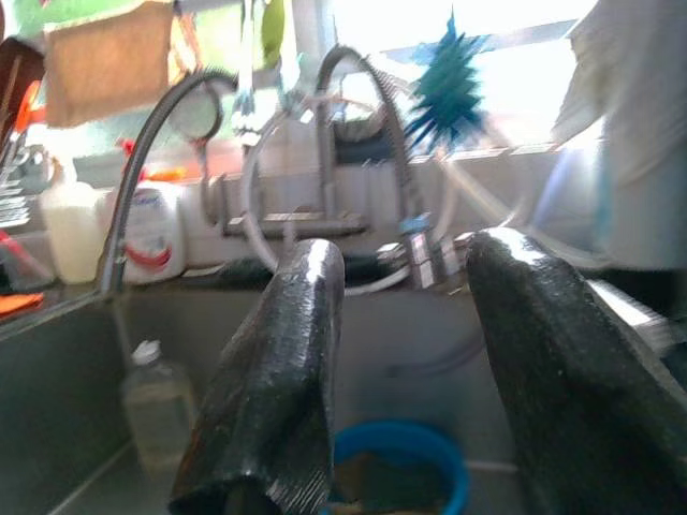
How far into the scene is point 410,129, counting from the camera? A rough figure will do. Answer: Approximately 32 centimetres.
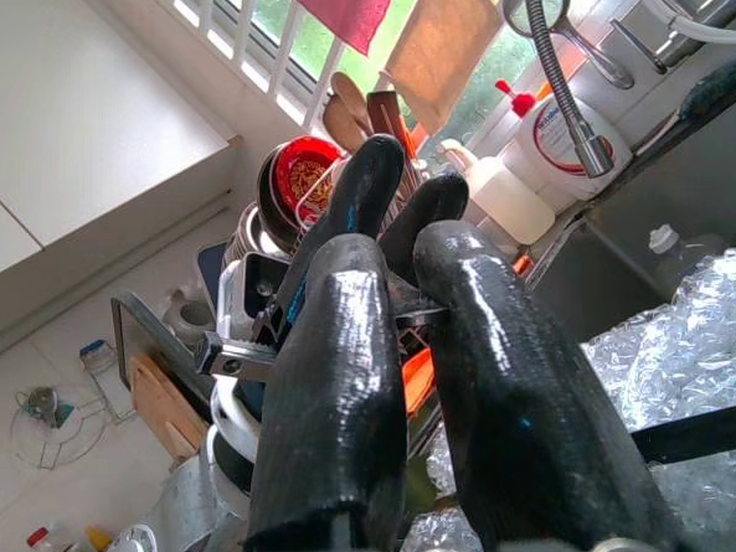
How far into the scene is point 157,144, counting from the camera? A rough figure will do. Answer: Approximately 89 centimetres.
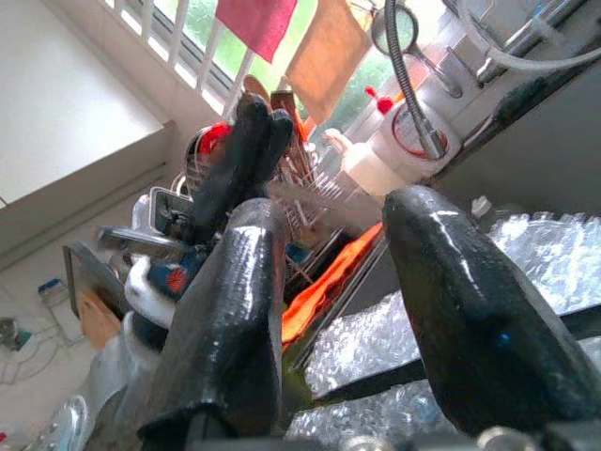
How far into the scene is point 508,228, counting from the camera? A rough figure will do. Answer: Approximately 17 centimetres.
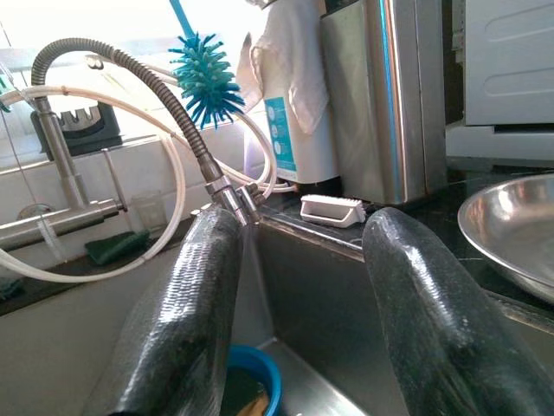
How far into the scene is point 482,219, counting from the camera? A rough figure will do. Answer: Approximately 26 centimetres.
